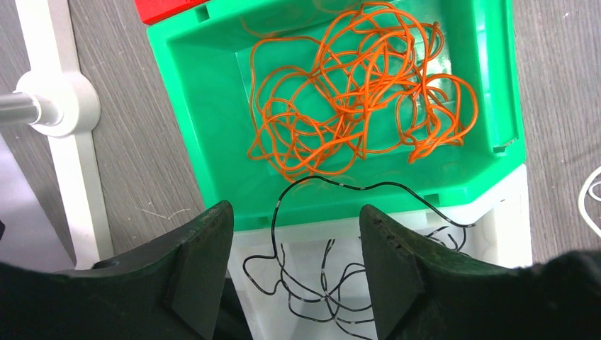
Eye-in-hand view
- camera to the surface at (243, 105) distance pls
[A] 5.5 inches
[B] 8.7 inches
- B
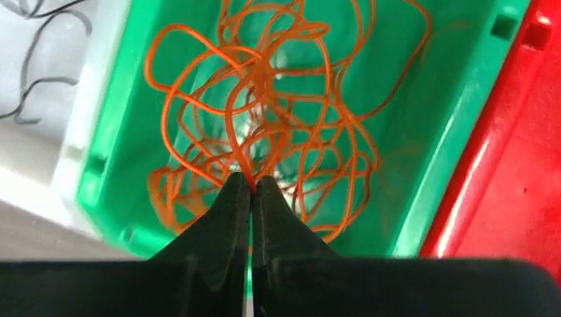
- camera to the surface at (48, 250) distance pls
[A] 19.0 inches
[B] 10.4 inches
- B
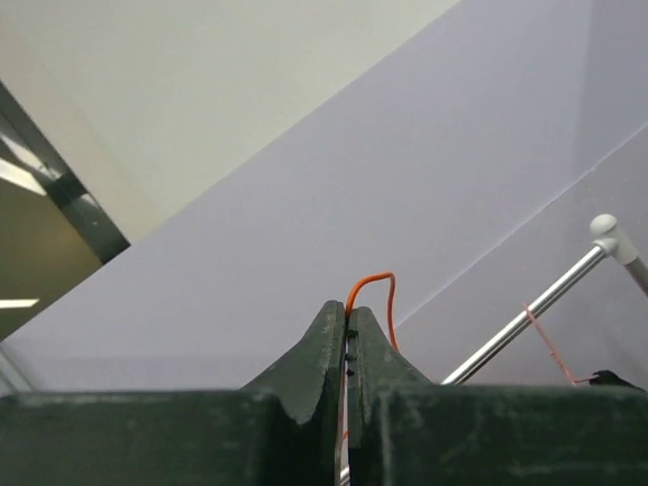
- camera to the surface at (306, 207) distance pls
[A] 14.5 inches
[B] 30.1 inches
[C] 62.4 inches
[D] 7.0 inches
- B
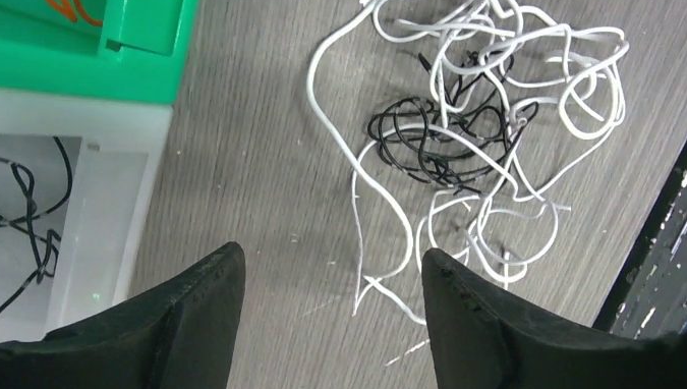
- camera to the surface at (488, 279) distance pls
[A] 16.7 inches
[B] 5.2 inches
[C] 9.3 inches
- C
